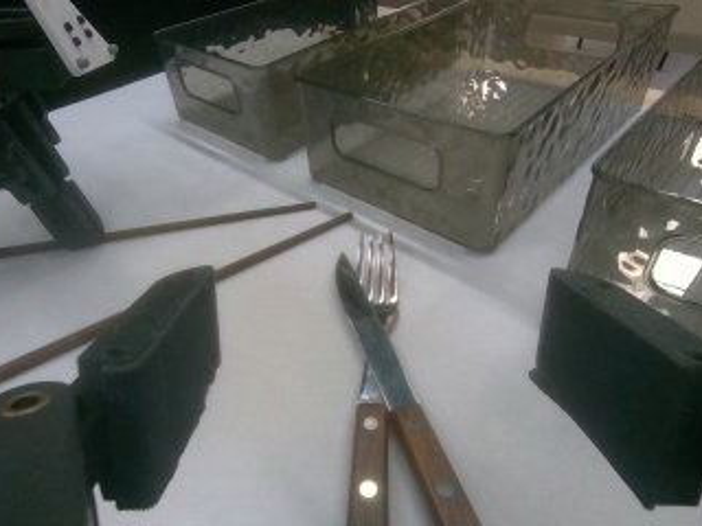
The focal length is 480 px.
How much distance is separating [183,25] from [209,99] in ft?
0.284

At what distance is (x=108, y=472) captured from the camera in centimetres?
6.6

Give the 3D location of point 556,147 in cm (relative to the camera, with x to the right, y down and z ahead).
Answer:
(12.2, -6.9, 28.8)

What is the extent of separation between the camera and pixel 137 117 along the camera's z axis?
466 mm

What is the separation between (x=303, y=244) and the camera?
0.988 feet

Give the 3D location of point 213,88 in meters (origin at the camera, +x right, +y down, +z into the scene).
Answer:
(-0.111, -0.141, 0.382)

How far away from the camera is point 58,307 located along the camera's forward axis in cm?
26.9

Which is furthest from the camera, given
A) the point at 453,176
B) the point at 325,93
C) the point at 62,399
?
the point at 325,93

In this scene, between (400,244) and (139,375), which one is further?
(400,244)

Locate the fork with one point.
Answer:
(374, 286)

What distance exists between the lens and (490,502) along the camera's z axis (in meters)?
0.178

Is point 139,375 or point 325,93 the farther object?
point 325,93

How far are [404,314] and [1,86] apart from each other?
0.790ft

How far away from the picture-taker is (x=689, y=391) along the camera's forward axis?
66 mm

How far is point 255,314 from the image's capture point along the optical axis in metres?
0.258

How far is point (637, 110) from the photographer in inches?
15.78

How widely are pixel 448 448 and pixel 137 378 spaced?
6.33 inches

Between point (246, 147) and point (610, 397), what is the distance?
362mm
